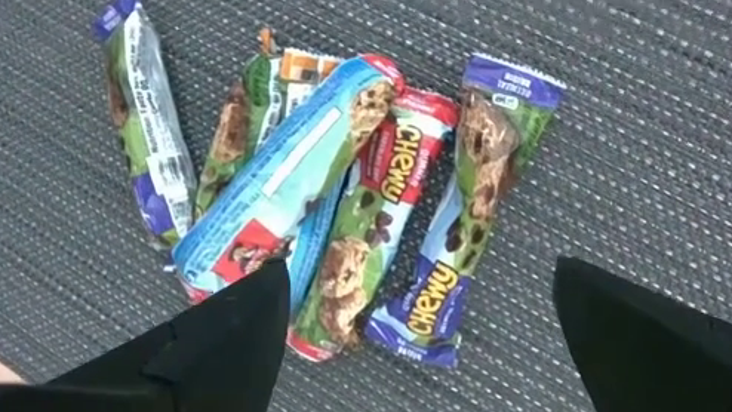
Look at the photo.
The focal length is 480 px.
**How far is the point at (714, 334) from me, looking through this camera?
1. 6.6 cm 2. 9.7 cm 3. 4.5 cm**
1

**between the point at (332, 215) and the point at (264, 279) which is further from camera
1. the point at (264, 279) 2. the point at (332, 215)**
2

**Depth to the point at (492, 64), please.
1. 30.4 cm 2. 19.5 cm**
2

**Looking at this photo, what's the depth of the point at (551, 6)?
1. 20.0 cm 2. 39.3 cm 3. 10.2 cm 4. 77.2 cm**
1

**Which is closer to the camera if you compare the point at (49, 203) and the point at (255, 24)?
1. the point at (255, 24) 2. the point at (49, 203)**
1

